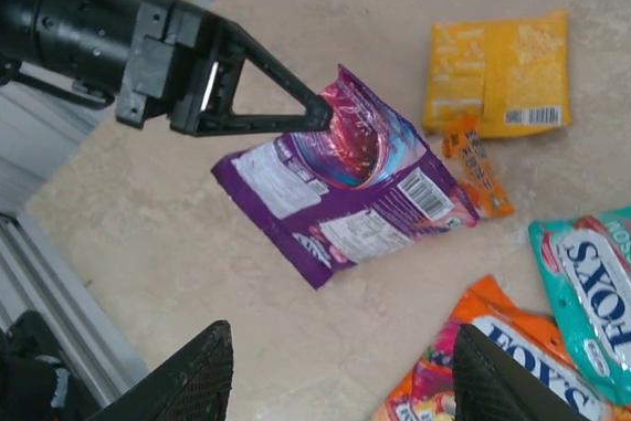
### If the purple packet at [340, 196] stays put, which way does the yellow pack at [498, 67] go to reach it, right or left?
left

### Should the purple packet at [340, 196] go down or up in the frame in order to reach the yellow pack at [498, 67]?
up

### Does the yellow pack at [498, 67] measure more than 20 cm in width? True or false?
false

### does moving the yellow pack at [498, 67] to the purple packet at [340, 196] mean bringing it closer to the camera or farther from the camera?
closer

